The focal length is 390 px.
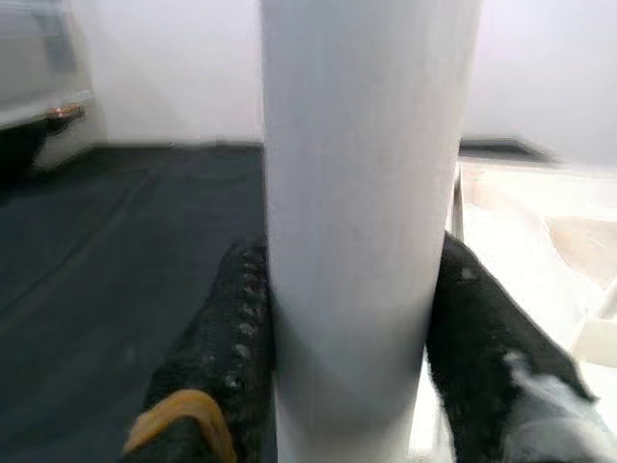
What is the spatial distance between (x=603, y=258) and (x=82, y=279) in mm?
440

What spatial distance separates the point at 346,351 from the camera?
71 millimetres

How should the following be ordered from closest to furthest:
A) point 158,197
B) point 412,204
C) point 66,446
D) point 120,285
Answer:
point 412,204
point 66,446
point 120,285
point 158,197

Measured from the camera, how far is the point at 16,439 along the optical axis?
219 mm

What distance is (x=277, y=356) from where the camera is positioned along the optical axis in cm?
7.8

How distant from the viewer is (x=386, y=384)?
0.249 feet

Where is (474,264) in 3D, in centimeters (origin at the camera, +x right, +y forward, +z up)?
(3.1, 7.2, -0.7)

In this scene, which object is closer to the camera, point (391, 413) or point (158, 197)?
point (391, 413)

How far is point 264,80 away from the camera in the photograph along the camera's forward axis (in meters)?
0.06

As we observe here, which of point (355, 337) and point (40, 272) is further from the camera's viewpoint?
point (40, 272)

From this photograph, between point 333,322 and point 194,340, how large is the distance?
0.02 meters

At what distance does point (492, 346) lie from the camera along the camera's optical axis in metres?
0.06

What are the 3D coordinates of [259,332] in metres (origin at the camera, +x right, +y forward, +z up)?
(-0.008, 0.066, -0.017)

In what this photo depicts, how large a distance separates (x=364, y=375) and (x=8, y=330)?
0.32m

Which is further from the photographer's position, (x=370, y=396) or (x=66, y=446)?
(x=66, y=446)

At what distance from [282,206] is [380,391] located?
0.137 ft

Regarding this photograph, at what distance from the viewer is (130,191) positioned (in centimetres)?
46.6

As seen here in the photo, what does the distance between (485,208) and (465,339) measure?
36.5 cm

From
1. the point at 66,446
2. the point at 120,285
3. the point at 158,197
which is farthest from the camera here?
the point at 158,197

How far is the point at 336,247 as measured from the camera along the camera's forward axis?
62 mm

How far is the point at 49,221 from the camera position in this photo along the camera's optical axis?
40.9 cm

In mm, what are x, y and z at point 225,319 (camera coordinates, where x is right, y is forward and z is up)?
(-14, 63, -15)

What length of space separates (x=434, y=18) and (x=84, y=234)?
1.366 feet
